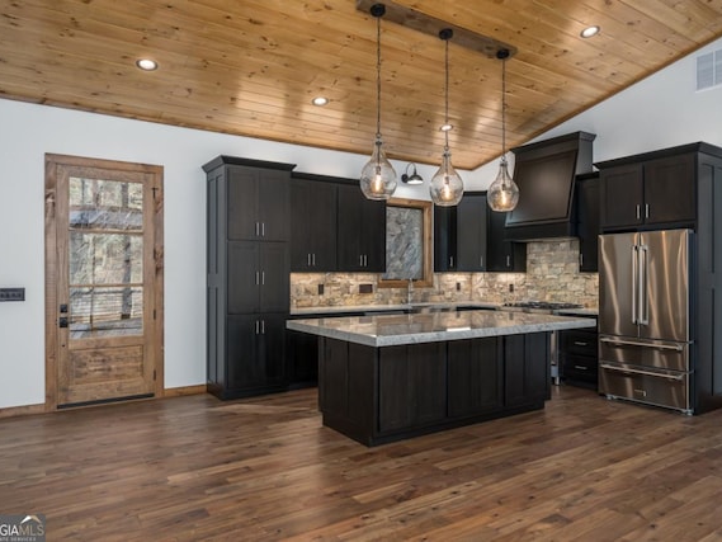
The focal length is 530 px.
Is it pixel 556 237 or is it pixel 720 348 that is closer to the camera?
pixel 720 348

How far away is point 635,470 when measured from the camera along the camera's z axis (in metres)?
3.54

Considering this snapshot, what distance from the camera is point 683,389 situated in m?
4.95

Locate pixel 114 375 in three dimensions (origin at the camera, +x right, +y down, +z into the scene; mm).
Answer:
(-2494, 1054, 5402)

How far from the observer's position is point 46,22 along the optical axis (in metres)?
3.95

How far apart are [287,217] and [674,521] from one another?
4.48 m

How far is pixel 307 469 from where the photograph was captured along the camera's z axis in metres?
3.59

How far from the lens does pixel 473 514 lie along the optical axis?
115 inches

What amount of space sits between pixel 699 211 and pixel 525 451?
2930 mm

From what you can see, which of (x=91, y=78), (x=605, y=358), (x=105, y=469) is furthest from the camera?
(x=605, y=358)

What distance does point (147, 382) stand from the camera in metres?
5.57

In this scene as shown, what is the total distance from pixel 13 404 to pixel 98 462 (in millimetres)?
1834

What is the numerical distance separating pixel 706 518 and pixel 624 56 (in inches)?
177

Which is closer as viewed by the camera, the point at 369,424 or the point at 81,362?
the point at 369,424

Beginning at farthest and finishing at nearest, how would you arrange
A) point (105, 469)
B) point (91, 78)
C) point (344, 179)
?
point (344, 179)
point (91, 78)
point (105, 469)

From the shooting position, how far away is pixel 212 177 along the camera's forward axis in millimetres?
5808

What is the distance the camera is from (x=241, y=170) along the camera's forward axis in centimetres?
560

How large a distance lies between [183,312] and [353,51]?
128 inches

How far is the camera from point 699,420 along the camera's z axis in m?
4.74

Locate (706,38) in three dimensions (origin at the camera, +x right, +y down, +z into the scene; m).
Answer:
(3.55, -2.39, 5.36)

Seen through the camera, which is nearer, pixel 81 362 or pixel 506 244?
pixel 81 362

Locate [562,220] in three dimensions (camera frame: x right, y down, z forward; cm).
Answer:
(243, -61, 632)

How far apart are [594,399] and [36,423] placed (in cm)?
539
